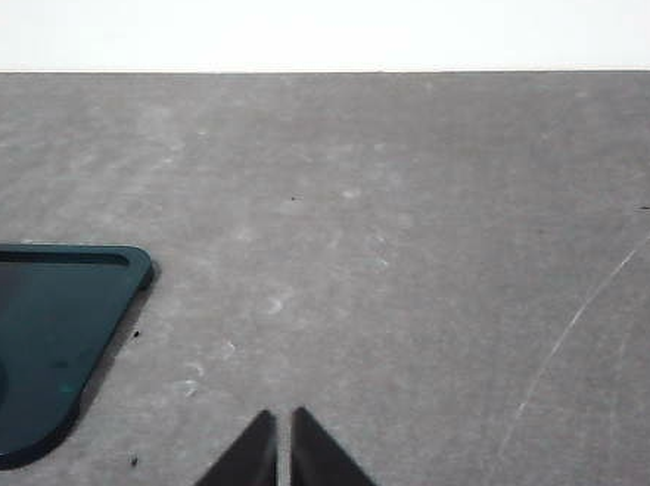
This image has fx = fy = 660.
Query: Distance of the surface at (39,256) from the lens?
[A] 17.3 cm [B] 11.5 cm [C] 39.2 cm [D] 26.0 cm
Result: C
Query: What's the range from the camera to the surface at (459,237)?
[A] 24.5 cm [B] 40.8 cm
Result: B
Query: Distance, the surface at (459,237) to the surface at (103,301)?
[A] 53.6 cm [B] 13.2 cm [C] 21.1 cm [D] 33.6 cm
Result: C
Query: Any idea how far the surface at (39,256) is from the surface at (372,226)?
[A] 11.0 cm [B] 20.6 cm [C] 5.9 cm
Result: B
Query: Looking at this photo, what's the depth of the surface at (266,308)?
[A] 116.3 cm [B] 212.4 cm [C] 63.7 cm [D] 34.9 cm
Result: D
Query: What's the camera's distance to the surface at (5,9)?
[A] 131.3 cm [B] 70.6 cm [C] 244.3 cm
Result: B
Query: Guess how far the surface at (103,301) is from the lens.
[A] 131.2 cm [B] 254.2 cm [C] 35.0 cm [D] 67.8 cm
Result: C
